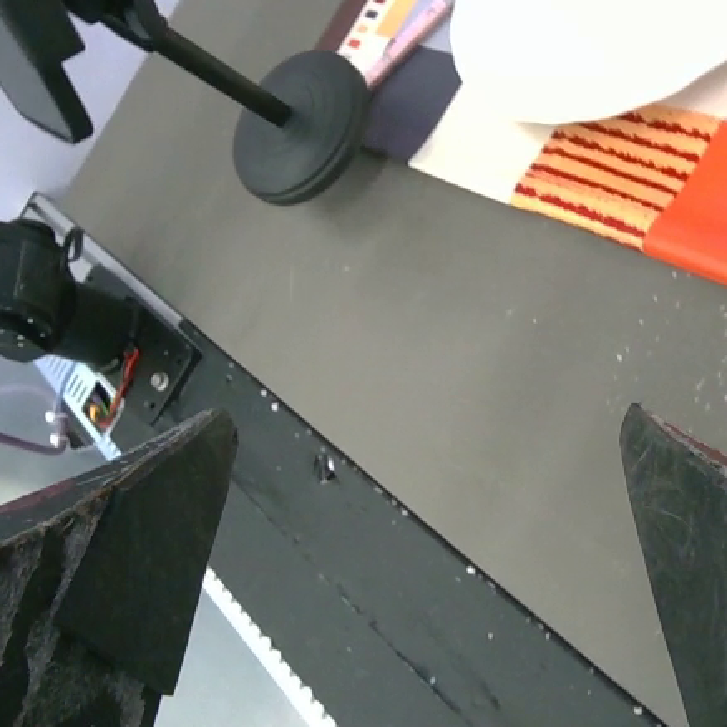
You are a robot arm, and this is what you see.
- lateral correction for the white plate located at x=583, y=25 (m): right: 0.090
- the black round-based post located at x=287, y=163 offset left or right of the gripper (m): left: 0.100
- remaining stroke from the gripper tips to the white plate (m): 0.320
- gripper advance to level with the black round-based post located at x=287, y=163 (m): 0.287
